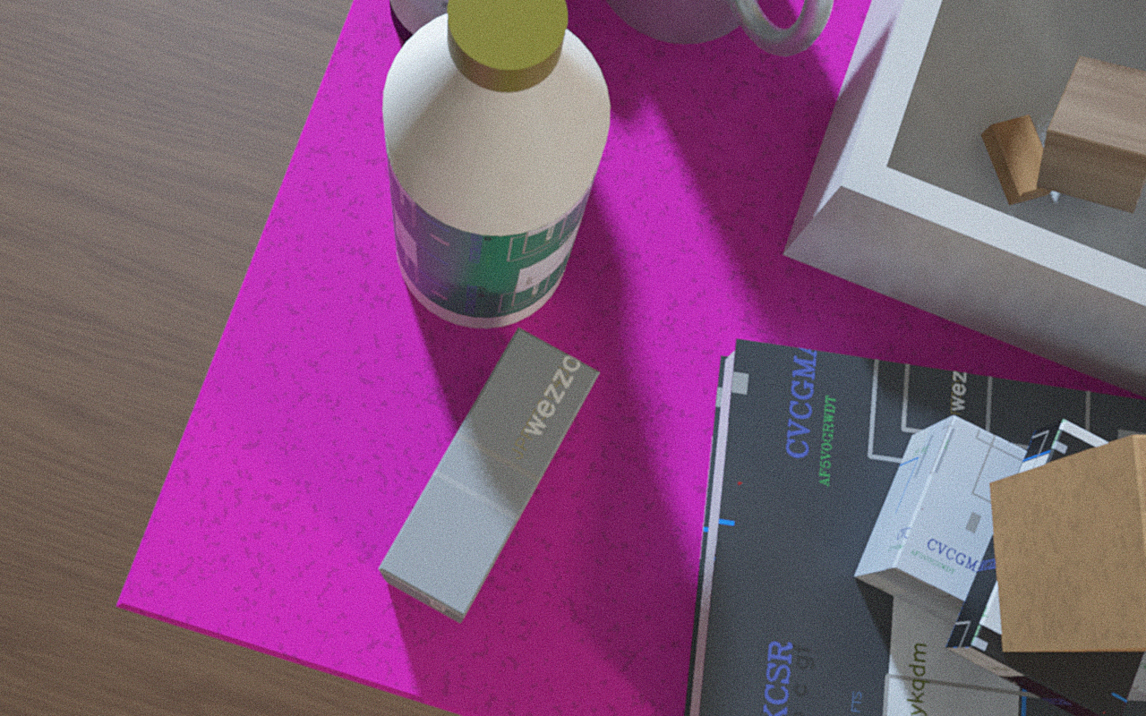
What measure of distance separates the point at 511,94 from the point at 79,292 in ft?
2.93

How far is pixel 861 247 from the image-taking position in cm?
47.3

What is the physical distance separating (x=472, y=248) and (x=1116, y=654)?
232 millimetres

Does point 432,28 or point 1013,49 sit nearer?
point 432,28

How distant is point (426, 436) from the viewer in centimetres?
47.4

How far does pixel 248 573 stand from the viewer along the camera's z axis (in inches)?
17.96

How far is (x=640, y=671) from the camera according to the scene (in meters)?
0.46

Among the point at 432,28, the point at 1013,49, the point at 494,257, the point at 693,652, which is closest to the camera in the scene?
the point at 432,28

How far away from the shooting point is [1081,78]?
482mm

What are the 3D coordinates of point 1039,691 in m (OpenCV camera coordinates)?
(0.144, 0.103, 0.397)

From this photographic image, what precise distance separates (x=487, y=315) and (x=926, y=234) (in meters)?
0.16

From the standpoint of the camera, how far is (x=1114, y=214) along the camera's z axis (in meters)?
0.52

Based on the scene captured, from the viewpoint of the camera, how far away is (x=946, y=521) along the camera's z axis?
0.42 m

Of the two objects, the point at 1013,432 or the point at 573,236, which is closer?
the point at 573,236

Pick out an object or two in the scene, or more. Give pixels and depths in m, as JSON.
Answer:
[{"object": "block", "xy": [1015, 157], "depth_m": 0.509}, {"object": "box", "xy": [487, 475], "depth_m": 0.409}]

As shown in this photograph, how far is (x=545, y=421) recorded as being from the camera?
0.41 meters

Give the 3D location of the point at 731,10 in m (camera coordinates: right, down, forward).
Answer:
(0.062, -0.136, 0.503)

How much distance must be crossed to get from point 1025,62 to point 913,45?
0.362ft
